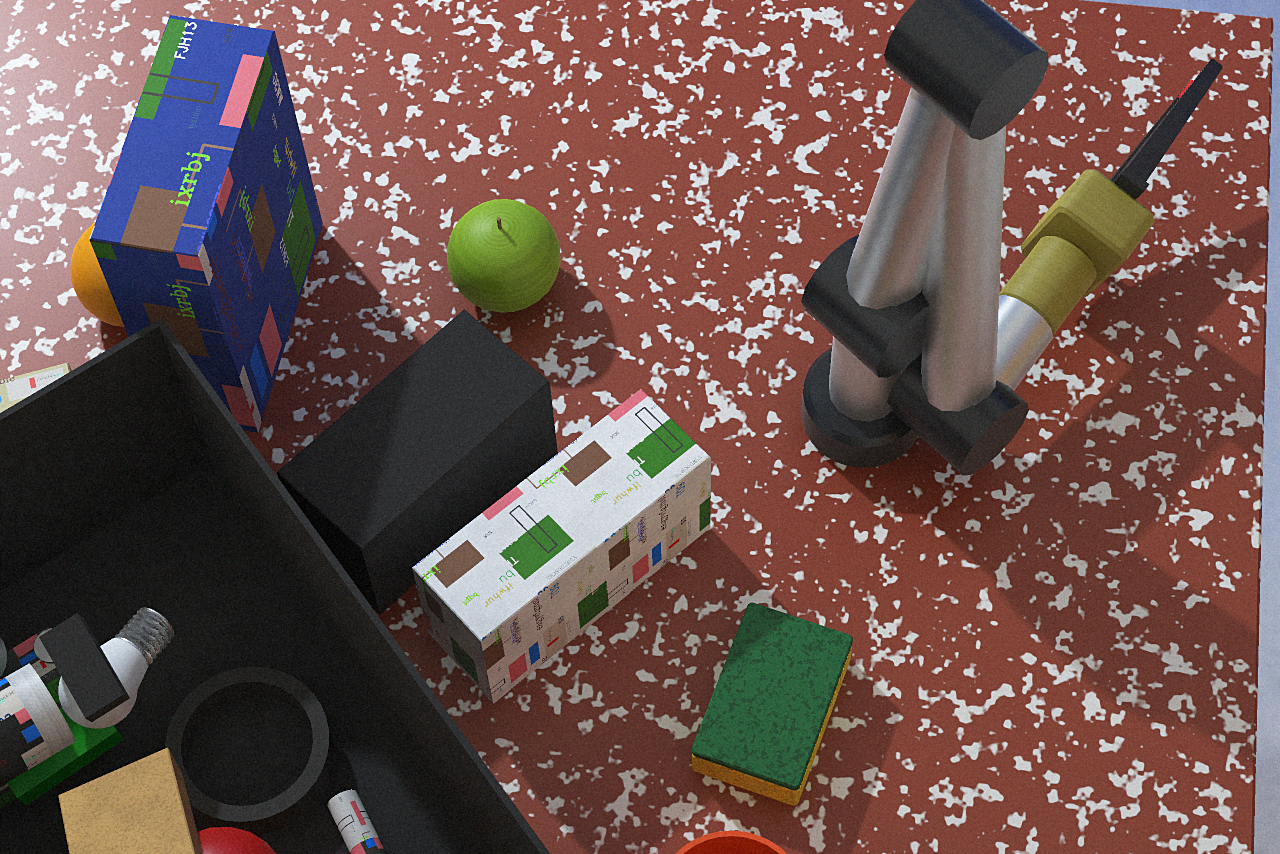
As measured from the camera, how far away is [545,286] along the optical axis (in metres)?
1.579

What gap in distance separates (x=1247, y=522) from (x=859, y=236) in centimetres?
32.0

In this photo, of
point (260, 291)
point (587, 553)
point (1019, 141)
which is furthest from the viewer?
point (1019, 141)

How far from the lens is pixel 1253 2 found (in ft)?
8.052

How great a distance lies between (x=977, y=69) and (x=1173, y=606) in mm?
402

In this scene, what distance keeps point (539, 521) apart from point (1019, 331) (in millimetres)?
311

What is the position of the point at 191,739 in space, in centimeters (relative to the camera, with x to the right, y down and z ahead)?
(-26.2, 18.3, 147.0)

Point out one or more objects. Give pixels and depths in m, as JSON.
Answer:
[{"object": "sponge", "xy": [772, 703], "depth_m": 1.446}]

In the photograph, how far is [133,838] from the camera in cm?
129.6

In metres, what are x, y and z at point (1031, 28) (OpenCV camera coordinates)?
(0.265, -0.270, 1.705)

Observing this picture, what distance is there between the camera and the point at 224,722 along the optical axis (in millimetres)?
1479

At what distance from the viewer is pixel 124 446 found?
148.6 cm

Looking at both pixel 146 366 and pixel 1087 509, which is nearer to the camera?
pixel 146 366

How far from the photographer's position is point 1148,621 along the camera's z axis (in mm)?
1499

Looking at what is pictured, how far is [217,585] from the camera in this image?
152.1 centimetres

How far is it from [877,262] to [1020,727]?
0.292 metres

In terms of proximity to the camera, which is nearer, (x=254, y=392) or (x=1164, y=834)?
(x=1164, y=834)

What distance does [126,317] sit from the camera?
1470mm
